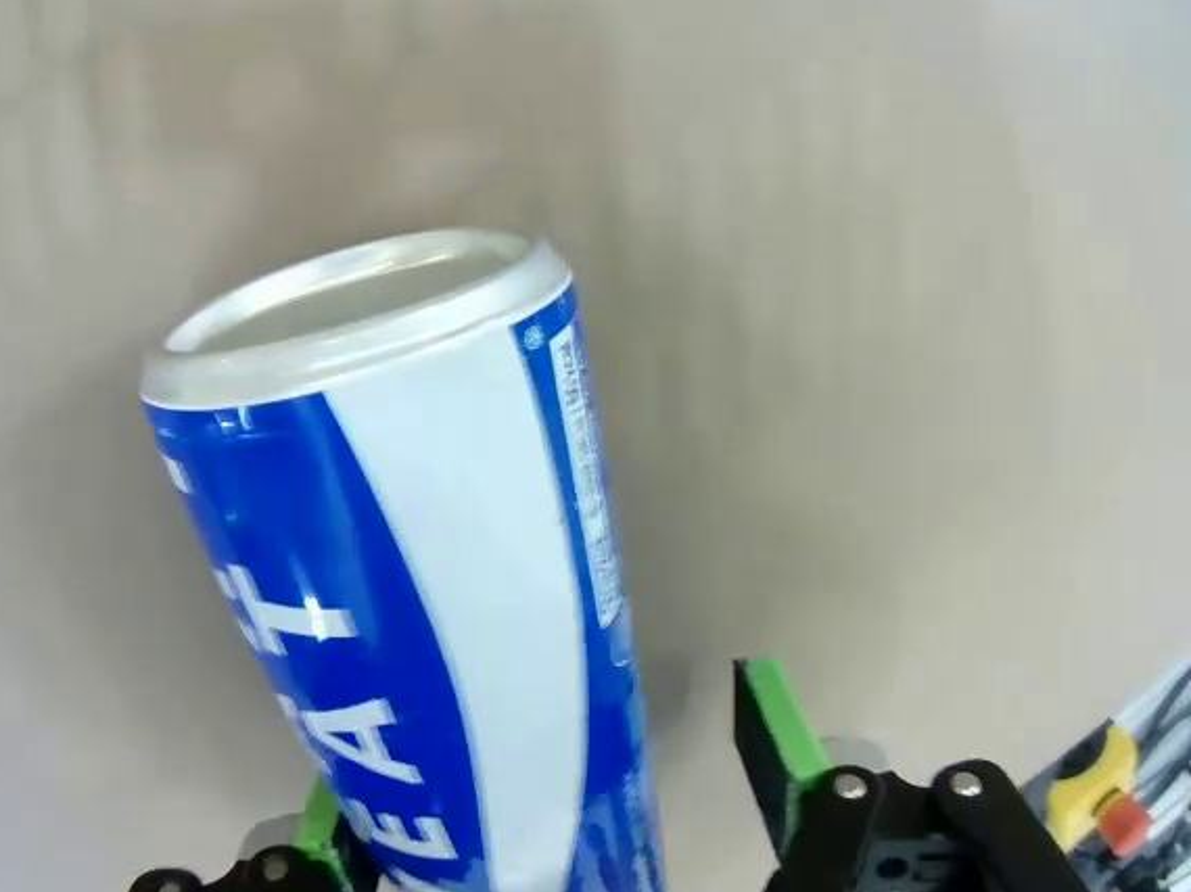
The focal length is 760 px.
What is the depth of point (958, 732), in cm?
18.8
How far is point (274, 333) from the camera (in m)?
0.08
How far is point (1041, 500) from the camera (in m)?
0.15
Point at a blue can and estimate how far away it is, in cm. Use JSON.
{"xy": [418, 583], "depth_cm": 8.0}
